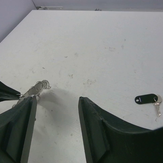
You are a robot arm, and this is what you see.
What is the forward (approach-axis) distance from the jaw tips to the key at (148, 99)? 10.6 centimeters ahead.
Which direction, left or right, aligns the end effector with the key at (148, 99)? Pretty sure it's right.
